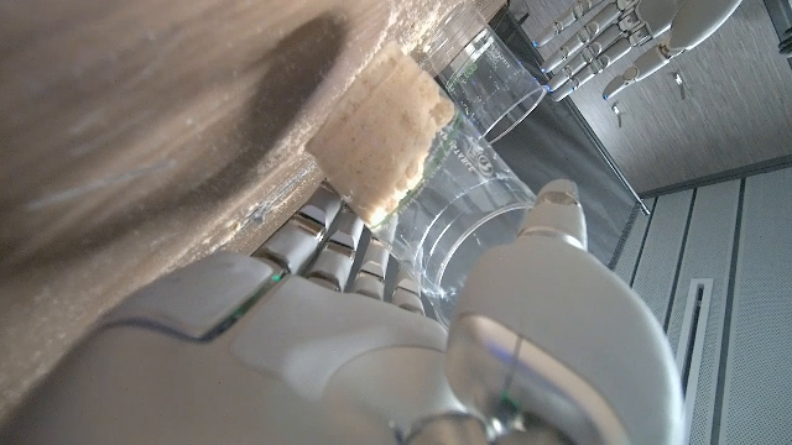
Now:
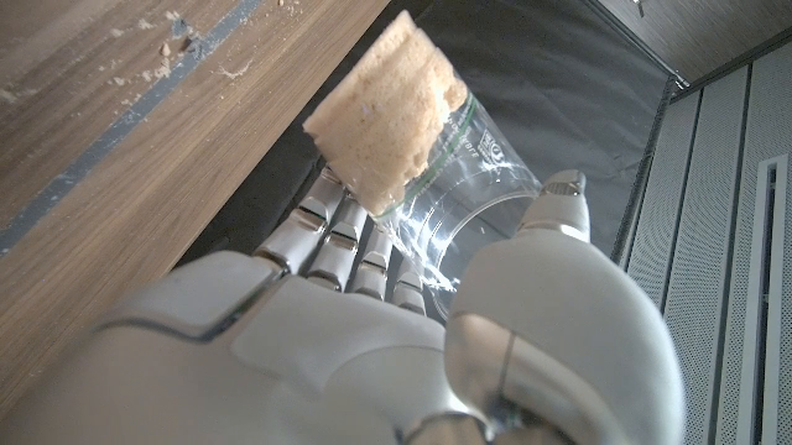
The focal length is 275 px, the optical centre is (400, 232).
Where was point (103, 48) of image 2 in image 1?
[197, 254]
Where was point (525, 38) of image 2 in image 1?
[527, 150]
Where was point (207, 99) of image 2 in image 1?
[254, 231]
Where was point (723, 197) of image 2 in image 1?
[661, 302]
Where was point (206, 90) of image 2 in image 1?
[256, 227]
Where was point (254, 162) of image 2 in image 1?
[267, 240]
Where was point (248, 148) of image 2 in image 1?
[267, 236]
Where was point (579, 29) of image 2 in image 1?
[572, 148]
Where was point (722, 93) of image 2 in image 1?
[671, 207]
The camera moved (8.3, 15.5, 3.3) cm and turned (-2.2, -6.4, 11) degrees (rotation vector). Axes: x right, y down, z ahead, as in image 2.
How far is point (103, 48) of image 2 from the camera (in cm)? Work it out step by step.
In image 1: (197, 254)
Lens distortion: small, but non-square pixels can throw off triangulation
Depth ≈ 19.4 cm
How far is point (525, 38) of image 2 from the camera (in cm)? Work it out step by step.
In image 1: (527, 150)
Lens distortion: small, but non-square pixels can throw off triangulation
Depth ≈ 77.9 cm
